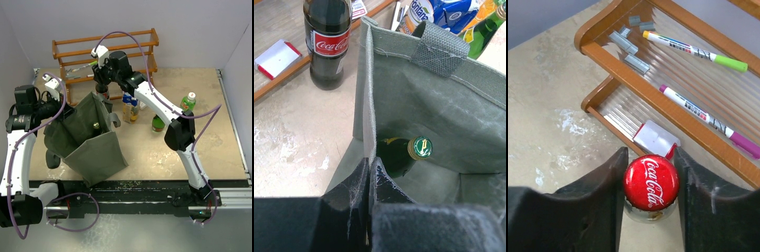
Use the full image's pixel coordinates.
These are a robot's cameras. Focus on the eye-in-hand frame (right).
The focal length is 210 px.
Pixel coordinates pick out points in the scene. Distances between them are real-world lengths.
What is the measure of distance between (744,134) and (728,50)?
115 mm

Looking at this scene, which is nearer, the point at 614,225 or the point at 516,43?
the point at 614,225

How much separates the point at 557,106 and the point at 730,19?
34.4 cm

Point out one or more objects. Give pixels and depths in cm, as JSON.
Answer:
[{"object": "dark cola bottle", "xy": [651, 183], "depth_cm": 9.4}, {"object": "wooden slatted rack", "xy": [654, 102], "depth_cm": 24.4}]

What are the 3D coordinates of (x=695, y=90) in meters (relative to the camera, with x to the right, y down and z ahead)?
(0.077, -0.045, 0.251)

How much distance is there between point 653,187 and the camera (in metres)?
0.094

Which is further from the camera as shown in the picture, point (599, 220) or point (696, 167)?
point (696, 167)

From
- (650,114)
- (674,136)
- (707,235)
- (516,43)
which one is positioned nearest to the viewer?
(707,235)

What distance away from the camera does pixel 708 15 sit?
0.285 metres

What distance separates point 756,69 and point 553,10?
1.567ft

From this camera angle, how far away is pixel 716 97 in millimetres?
247

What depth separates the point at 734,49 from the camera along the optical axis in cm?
26.2

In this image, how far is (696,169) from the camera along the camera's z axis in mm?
97

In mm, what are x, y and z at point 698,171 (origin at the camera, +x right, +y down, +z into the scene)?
(30, 21, 94)

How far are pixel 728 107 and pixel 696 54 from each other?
81mm

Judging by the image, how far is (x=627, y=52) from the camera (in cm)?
27.3

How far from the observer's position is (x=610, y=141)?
398mm

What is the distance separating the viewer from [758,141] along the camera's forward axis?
0.742 ft
